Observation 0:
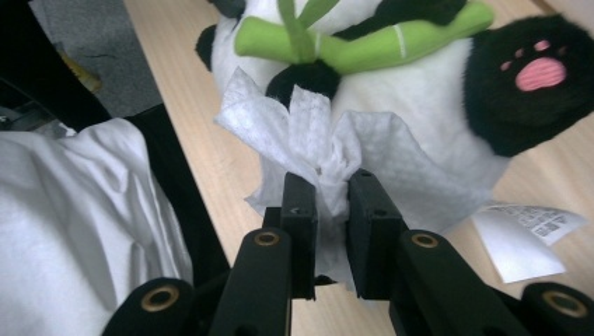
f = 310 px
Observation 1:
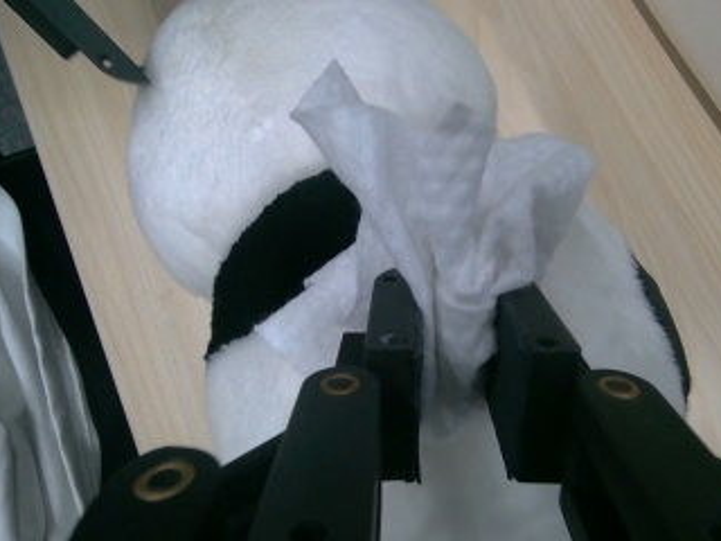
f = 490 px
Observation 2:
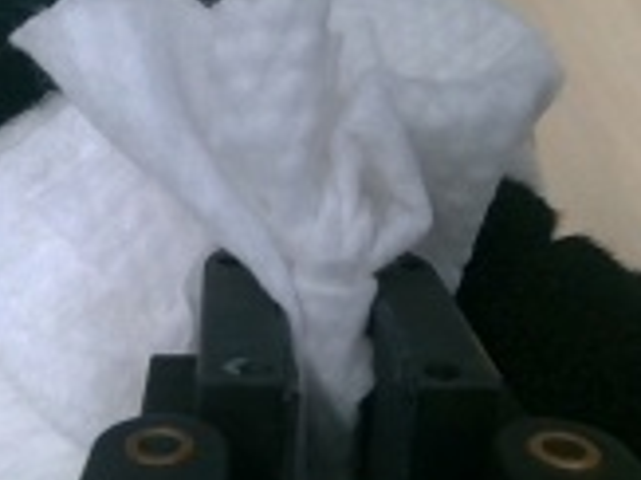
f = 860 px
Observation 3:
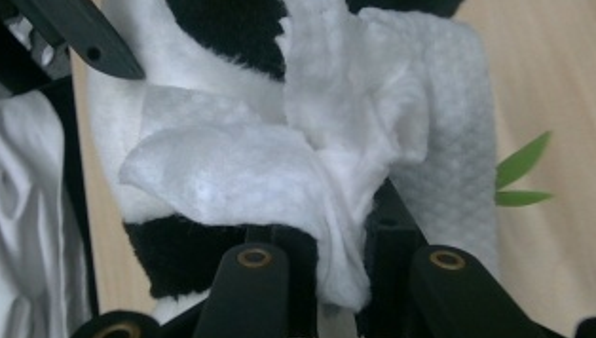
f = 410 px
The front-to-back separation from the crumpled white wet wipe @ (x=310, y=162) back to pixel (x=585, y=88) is 14.4 cm.
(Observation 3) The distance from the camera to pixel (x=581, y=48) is 23.4 cm.
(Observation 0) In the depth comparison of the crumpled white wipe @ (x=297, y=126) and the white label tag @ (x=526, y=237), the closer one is the crumpled white wipe.
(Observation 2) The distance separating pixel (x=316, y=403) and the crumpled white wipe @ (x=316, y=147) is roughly 2.8 cm.
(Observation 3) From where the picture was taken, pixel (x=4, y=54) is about 45.2 cm away.
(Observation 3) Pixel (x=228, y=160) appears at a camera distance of 8.6 cm.
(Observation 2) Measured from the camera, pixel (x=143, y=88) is 9.3 cm away.
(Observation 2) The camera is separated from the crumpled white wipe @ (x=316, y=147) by 9.6 cm.
